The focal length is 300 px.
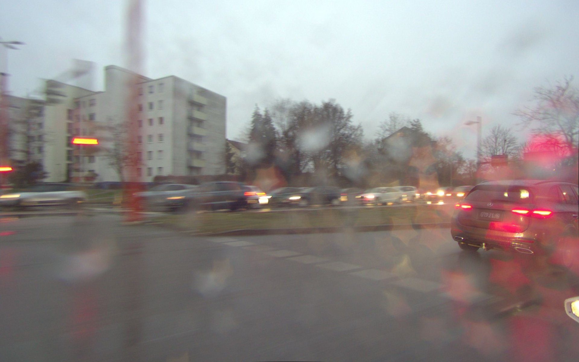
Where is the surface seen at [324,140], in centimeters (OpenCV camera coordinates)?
(426, -548, 3923)

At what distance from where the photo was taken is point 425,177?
58.7 metres

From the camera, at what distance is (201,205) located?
9.63 m

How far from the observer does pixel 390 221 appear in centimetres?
1023

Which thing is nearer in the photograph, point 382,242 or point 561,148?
point 382,242

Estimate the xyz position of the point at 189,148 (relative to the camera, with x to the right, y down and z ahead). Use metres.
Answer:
(-18.20, -5.84, 52.84)

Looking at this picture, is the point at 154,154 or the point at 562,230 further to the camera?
the point at 154,154

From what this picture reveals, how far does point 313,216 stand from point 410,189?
72.2 ft

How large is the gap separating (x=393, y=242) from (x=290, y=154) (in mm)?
33214

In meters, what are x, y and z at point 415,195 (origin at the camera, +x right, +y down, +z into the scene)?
(12.95, 1.19, 31.11)

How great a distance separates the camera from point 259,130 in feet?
130

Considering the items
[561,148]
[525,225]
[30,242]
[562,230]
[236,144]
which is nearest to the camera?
[525,225]

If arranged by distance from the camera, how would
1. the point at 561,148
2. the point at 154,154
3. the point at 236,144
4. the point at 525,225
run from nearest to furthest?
the point at 525,225 < the point at 561,148 < the point at 236,144 < the point at 154,154

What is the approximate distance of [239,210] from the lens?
44.5 feet

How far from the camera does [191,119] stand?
53521 mm

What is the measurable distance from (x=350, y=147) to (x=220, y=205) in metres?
38.4

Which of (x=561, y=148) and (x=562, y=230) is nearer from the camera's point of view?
(x=562, y=230)

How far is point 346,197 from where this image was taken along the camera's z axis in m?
26.6

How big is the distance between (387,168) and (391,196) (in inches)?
1305

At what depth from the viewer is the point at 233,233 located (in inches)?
327

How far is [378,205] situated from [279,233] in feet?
33.3

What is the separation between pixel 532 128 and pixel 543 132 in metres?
6.25

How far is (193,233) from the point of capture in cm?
947
